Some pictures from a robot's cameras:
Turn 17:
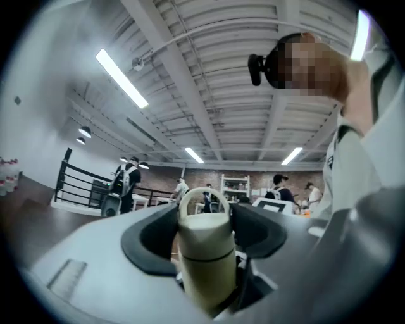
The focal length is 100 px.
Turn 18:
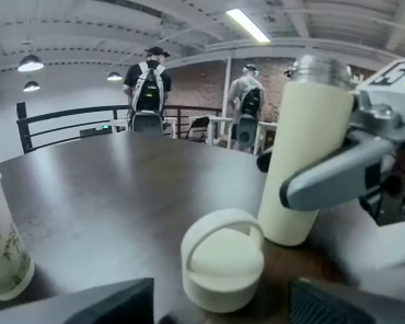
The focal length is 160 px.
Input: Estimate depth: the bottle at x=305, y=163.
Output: Seen from the camera, the bottle at x=305, y=163 lies at a depth of 0.4 ft.
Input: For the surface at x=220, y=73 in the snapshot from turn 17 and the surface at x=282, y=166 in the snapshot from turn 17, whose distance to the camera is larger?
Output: Seen from the camera, of the surface at x=220, y=73 in the snapshot from turn 17 and the surface at x=282, y=166 in the snapshot from turn 17 the further one is the surface at x=282, y=166 in the snapshot from turn 17.
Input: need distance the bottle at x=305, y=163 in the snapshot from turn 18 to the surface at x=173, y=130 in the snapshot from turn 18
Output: The real-world distance between the bottle at x=305, y=163 in the snapshot from turn 18 and the surface at x=173, y=130 in the snapshot from turn 18 is approximately 8.4 ft.
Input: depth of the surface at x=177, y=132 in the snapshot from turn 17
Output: The distance from the camera to the surface at x=177, y=132 in the snapshot from turn 17 is 9.9 ft.
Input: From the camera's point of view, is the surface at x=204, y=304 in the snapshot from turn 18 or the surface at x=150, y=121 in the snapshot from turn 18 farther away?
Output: Of the surface at x=150, y=121 in the snapshot from turn 18 and the surface at x=204, y=304 in the snapshot from turn 18, the more remote from the camera is the surface at x=150, y=121 in the snapshot from turn 18.
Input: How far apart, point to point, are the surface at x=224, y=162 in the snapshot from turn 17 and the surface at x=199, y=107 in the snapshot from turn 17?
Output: As the crow flies, the surface at x=224, y=162 in the snapshot from turn 17 to the surface at x=199, y=107 in the snapshot from turn 17 is 9.0 ft.
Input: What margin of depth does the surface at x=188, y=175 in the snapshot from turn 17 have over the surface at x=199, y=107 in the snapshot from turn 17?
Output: The distance from the camera to the surface at x=188, y=175 in the snapshot from turn 17 minus the distance to the surface at x=199, y=107 in the snapshot from turn 17 comes out to 9.1 ft.
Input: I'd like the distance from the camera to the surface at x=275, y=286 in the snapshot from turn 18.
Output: In camera coordinates, the surface at x=275, y=286 in the snapshot from turn 18 has a depth of 0.3 ft.
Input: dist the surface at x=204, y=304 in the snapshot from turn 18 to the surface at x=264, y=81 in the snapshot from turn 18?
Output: distance from the surface at x=204, y=304 in the snapshot from turn 18 to the surface at x=264, y=81 in the snapshot from turn 18 is roughly 14.5 ft
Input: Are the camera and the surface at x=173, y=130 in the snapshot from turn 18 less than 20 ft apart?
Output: yes
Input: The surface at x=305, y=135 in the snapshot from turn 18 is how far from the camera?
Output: The distance from the camera to the surface at x=305, y=135 in the snapshot from turn 18 is 0.4 ft.
